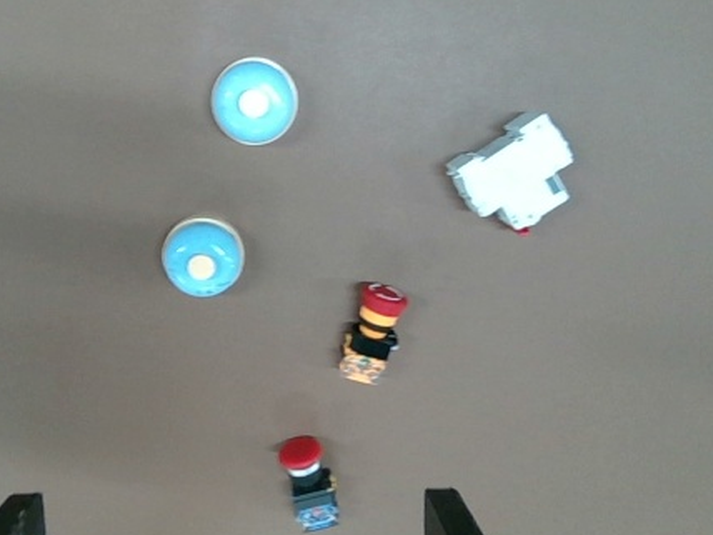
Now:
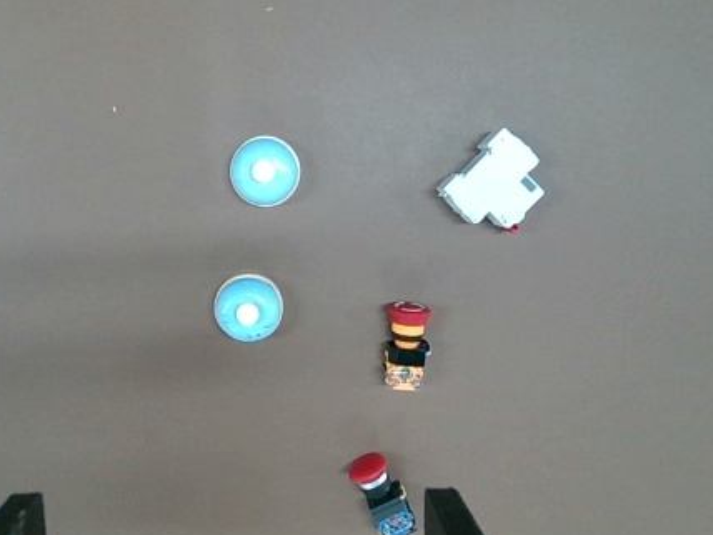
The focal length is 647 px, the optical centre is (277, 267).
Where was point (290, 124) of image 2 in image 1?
[296, 50]
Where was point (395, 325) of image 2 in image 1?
[365, 310]
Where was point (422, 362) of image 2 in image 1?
[385, 355]
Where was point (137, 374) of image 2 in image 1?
[59, 305]
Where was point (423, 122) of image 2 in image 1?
[452, 83]
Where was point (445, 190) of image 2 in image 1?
[458, 172]
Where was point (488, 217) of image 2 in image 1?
[498, 213]
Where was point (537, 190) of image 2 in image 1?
[561, 194]
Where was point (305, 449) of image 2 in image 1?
[236, 419]
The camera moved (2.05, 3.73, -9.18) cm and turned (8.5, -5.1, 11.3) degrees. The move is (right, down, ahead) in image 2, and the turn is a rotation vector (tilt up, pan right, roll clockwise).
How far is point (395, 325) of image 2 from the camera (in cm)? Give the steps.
Match in image 1: (365, 310)
Lens distortion: small
Corrected for the turn = (365, 310) rotated by (-8.5, 5.1, -11.3) degrees = (443, 384)
Shift in y = 384 - 325 = 59 px
Pixels from centre = 384 - 267 = 117 px
Depth = (focal length · move down - pixels from centre · move ahead) / shift = (647 · 3.73 - 117 · (-9.18)) / 59 = (2413.31 - (-1074.06)) / 59 = 3487.37 / 59 = 59.1 cm
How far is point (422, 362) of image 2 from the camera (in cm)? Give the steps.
Match in image 1: (385, 355)
Lens distortion: small
Corrected for the turn = (385, 355) rotated by (-8.5, 5.1, -11.3) degrees = (475, 428)
Shift in y = 428 - 362 = 66 px
Pixels from centre = 428 - 267 = 161 px
Depth = (focal length · move down - pixels from centre · move ahead) / shift = (647 · 3.73 - 161 · (-9.18)) / 66 = (2413.31 - (-1477.98)) / 66 = 3891.29 / 66 = 59.0 cm
